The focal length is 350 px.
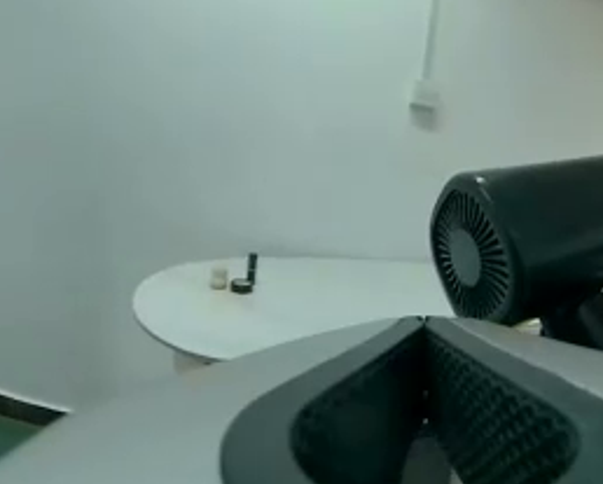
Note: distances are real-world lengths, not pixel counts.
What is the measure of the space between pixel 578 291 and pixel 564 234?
2.5 centimetres

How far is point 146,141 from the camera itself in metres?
1.117

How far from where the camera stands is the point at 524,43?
109.1 cm

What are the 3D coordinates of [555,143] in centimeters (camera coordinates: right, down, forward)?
(106.5, -38.4, 119.7)

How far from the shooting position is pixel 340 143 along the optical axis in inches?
45.31

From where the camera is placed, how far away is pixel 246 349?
0.621 metres

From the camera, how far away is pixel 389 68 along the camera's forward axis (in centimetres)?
110.0

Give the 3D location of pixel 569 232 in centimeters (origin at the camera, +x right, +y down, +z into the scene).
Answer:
(9.6, 0.1, 10.6)

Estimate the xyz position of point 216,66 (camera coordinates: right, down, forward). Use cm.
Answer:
(-29.9, -53.8, 107.7)

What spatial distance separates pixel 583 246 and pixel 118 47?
132.9 centimetres

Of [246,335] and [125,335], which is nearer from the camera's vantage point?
[246,335]

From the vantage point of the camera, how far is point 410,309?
82.2cm

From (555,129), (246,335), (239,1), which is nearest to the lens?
(246,335)

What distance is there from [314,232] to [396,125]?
1.524 feet

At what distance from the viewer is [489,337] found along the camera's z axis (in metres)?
0.096

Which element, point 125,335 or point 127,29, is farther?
point 125,335

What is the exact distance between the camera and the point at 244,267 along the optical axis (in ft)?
3.425

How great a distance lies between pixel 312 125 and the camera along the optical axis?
1133 mm

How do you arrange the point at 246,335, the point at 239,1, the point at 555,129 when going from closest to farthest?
the point at 246,335
the point at 239,1
the point at 555,129

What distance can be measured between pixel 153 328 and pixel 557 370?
67.2cm

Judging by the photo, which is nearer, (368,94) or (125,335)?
(368,94)

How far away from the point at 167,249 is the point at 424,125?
95.9 cm

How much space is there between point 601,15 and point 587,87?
452 mm
